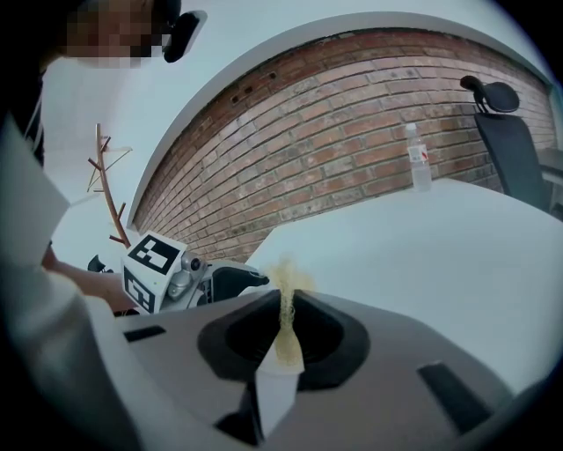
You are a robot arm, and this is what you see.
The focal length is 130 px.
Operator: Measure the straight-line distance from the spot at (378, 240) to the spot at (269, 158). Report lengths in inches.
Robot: Approximately 18.9 inches.
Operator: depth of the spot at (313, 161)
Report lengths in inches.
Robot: Approximately 18.4 inches.
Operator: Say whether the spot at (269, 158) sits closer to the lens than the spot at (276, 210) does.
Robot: Yes.
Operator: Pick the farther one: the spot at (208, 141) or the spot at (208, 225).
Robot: The spot at (208, 225).
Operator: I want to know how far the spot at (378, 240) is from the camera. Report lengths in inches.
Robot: Approximately 9.7 inches.
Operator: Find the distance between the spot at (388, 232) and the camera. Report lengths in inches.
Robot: Approximately 9.9 inches.
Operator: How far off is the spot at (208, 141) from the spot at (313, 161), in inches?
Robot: Approximately 21.1 inches.
